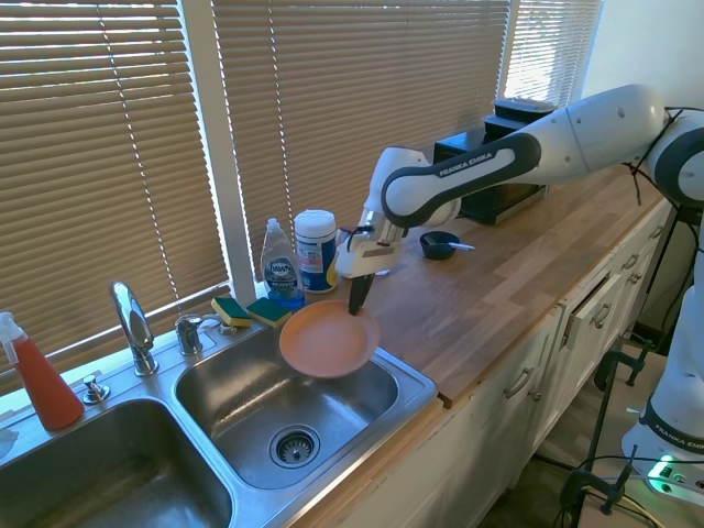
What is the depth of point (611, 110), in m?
0.617
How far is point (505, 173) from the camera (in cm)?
65.7
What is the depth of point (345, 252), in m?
0.818
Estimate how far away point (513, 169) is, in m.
0.653
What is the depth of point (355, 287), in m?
0.907
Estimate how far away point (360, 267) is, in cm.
84.3
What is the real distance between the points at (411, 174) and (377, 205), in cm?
13.9
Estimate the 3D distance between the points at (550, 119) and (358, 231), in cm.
36.0
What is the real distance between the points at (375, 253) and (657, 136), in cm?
48.9
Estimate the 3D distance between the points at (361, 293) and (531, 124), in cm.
44.0
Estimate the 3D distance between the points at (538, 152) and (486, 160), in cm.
7.3
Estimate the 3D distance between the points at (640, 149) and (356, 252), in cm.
46.7
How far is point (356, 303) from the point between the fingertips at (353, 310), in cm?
2.7
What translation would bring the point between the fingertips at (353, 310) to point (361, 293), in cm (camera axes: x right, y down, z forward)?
1.6, -3.9, -2.8
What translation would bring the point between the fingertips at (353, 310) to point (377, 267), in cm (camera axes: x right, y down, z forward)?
5.0, -9.1, -2.6
